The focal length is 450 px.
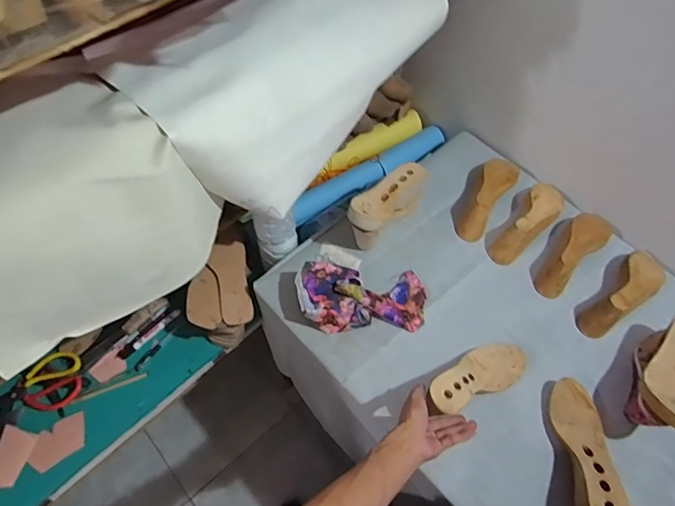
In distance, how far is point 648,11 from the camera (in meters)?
0.723

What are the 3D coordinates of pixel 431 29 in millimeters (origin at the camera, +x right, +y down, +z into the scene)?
(194, -463, 920)

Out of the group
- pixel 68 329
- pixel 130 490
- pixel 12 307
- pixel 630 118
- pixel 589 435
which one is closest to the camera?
pixel 12 307

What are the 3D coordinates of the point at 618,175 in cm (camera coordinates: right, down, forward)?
(63.1, -17.4, 98.6)

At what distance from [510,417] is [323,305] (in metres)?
0.406

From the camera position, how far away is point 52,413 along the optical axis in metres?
0.916

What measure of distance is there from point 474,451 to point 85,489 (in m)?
1.259

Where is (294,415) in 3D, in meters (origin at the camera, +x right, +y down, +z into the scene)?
(-0.153, 0.585, 1.610)

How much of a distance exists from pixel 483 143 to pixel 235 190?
2.563ft

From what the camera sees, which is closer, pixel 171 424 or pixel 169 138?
pixel 169 138

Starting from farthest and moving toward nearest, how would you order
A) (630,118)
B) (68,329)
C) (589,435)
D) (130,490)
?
(130,490), (630,118), (589,435), (68,329)

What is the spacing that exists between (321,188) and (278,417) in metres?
0.858

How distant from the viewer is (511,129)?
1152 millimetres

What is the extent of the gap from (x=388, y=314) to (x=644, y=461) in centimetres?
50.7

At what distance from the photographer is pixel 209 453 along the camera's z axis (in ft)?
4.930

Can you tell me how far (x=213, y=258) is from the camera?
3.198ft

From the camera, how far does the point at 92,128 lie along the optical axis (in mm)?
596

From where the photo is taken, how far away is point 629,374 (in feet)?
2.930

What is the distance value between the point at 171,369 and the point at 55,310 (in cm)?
38.7

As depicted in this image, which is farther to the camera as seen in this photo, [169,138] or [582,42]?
[582,42]

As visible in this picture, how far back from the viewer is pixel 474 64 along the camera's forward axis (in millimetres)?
1126

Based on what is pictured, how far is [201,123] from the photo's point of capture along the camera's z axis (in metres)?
0.642

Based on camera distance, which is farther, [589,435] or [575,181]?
[575,181]
